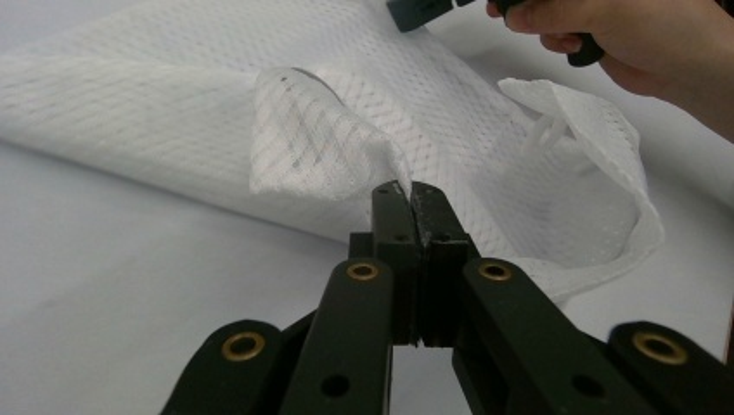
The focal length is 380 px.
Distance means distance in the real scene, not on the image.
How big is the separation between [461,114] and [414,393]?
16.9 centimetres

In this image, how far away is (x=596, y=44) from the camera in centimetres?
24.7

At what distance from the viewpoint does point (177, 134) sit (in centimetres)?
17.3

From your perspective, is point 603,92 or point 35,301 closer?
point 35,301

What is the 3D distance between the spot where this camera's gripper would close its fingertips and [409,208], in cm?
0.8

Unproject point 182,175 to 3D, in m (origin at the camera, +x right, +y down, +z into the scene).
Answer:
(-0.082, -0.014, 0.167)

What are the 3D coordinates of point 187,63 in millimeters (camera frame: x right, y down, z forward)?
(-96, -78, 200)

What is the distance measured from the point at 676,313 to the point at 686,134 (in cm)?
20.2

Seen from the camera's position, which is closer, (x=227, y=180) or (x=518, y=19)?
(x=227, y=180)

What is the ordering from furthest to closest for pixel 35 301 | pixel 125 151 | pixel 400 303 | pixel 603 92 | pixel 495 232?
pixel 603 92 → pixel 495 232 → pixel 125 151 → pixel 35 301 → pixel 400 303

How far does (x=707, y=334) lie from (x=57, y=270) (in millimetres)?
357

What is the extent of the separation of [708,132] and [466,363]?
0.440 metres

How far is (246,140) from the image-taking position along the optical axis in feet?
0.591

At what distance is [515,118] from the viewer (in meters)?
0.251

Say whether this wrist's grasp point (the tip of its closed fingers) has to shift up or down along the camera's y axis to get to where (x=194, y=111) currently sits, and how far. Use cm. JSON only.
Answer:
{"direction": "up", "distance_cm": 4.8}

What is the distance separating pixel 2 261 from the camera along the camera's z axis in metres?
0.138

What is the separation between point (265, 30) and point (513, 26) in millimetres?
156

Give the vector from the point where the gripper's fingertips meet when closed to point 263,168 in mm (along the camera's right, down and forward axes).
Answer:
(-52, -18, 43)

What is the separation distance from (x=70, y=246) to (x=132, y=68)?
8.8 cm

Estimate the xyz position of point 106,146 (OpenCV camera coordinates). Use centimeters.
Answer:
(-11.3, -2.7, 16.1)

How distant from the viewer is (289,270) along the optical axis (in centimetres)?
17.0

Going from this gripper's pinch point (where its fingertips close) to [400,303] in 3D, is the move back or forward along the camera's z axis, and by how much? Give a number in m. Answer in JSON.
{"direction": "back", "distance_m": 0.028}

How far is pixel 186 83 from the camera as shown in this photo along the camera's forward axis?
182mm

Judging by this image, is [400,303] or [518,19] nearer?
[400,303]

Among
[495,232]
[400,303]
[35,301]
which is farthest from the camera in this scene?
[495,232]

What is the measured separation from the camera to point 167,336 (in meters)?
0.143

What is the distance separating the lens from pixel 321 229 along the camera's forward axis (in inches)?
6.80
